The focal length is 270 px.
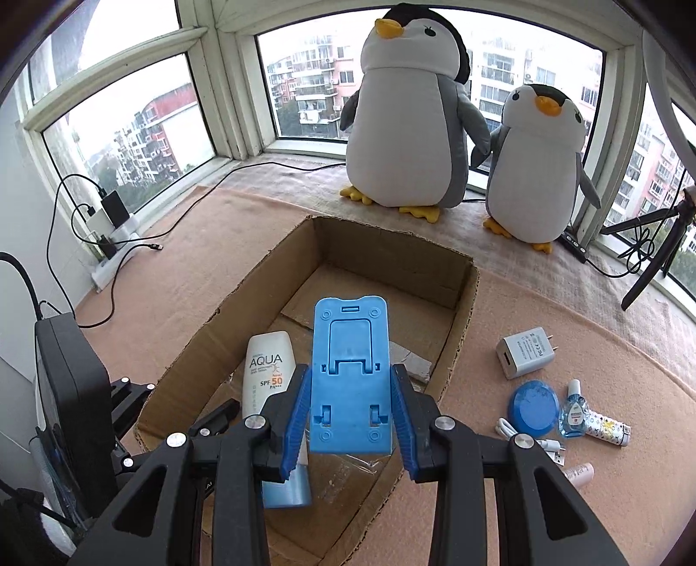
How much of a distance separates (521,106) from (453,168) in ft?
0.406

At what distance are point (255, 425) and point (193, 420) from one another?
0.564 feet

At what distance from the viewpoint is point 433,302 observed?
0.247 metres

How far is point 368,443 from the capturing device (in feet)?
0.337

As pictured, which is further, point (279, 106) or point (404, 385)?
point (279, 106)

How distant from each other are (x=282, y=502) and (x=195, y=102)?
713 mm

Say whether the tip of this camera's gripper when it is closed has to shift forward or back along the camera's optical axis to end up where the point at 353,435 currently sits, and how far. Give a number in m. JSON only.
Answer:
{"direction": "back", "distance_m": 0.024}

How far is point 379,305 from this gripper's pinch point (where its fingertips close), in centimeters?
3.7

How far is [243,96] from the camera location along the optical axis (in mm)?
426

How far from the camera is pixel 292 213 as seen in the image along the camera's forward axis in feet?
1.208

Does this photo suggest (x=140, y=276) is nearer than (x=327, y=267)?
No

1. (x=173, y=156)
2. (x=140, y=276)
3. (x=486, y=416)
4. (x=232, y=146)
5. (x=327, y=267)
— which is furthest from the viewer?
(x=232, y=146)

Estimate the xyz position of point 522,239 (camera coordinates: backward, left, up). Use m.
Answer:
(-0.291, -0.226, 0.082)

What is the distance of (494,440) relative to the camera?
70 mm

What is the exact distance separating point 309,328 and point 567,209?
33.2cm

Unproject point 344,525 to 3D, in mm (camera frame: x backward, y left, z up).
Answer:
(-140, 3, -156)

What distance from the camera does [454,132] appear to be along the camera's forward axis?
0.260 m

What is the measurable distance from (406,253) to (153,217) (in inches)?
20.39

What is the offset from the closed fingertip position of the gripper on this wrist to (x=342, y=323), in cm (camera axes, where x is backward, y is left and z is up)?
(-0.2, 0.5, 2.6)

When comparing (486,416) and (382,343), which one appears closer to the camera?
(382,343)

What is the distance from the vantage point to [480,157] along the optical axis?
0.278 meters

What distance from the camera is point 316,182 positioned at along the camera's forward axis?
1.402 ft

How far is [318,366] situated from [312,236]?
17.0cm

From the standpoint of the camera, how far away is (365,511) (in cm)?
12.4

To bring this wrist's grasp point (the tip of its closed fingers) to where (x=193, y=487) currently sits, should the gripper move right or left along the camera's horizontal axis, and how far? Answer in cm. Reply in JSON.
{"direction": "left", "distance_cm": 4.6}

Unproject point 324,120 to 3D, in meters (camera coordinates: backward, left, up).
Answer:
(-0.470, 0.053, 0.381)

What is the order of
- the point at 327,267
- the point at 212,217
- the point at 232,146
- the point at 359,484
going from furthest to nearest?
the point at 232,146 > the point at 212,217 > the point at 327,267 > the point at 359,484
